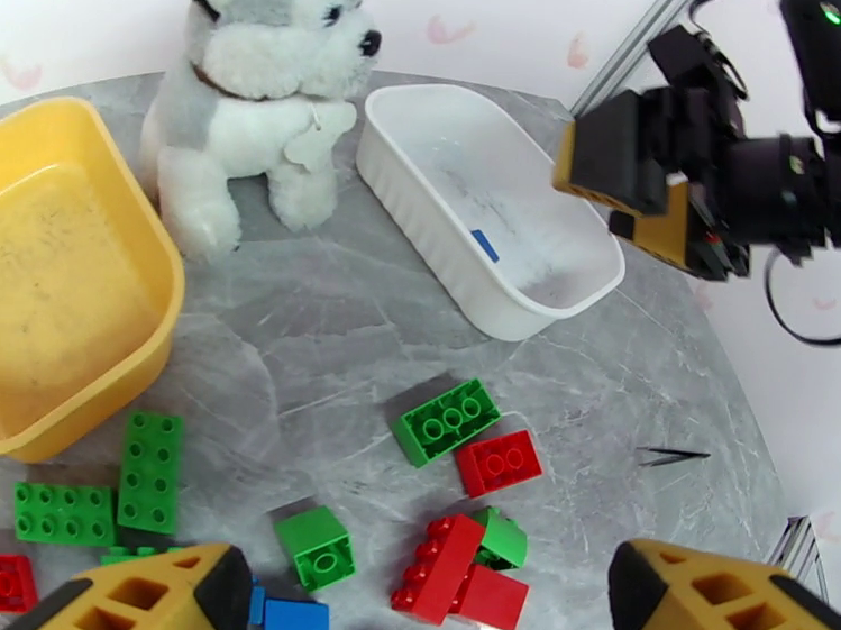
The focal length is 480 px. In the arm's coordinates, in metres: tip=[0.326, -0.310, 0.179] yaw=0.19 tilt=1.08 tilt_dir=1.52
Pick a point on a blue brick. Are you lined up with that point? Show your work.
Blue brick: at (298, 628)
Spot straight below the gripper: (309, 579)
Gap right in the image ≈ -0.008 m
Gap up in the image ≈ -0.027 m
Image right, in the arm's axes = (cos(yaw), sin(yaw)) = (cos(0.19), sin(0.19)) = (0.982, 0.189)
Image up, in the arm's axes = (-sin(yaw), cos(yaw)) = (-0.189, 0.982)
Move = gap right × image right + gap up × image up = -0.008 × (0.982, 0.189) + (-0.027) × (-0.189, 0.982) = (-0.003, -0.028) m
New position = tip + move = (0.326, -0.310) + (-0.003, -0.028) = (0.323, -0.338) m
Distance to move = √((-0.003)² + (-0.028)²) = 0.028 m
Lined up (within 0.02 m)? 0.028 ≥ 0.02, so no
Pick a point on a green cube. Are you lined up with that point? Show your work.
Green cube: at (312, 537)
Spot straight below the gripper: (309, 579)
Gap right in the image ≈ -0.002 m
Gap up in the image ≈ 0.022 m
Image right, in the arm's axes = (cos(yaw), sin(yaw)) = (cos(0.19), sin(0.19)) = (0.982, 0.189)
Image up, in the arm's axes = (-sin(yaw), cos(yaw)) = (-0.189, 0.982)
Move = gap right × image right + gap up × image up = -0.002 × (0.982, 0.189) + 0.022 × (-0.189, 0.982) = (-0.006, 0.021) m
New position = tip + move = (0.326, -0.310) + (-0.006, 0.021) = (0.320, -0.289) m
Distance to move = √((-0.006)² + 0.021²) = 0.022 m
Lined up (within 0.02 m)? 0.022 ≥ 0.02, so no
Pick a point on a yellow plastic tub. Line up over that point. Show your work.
Yellow plastic tub: at (88, 259)
Spot straight below the gripper: (309, 579)
Gap right in the image ≈ -0.179 m
Gap up in the image ≈ 0.167 m
Image right, in the arm's axes = (cos(yaw), sin(yaw)) = (cos(0.19), sin(0.19)) = (0.982, 0.189)
Image up, in the arm's axes = (-sin(yaw), cos(yaw)) = (-0.189, 0.982)
Move = gap right × image right + gap up × image up = -0.179 × (0.982, 0.189) + 0.167 × (-0.189, 0.982) = (-0.207, 0.130) m
New position = tip + move = (0.326, -0.310) + (-0.207, 0.130) = (0.119, -0.180) m
Distance to move = √((-0.207)² + 0.130²) = 0.244 m
Lined up before the move (within 0.02 m)? 0.244 ≥ 0.02, so no
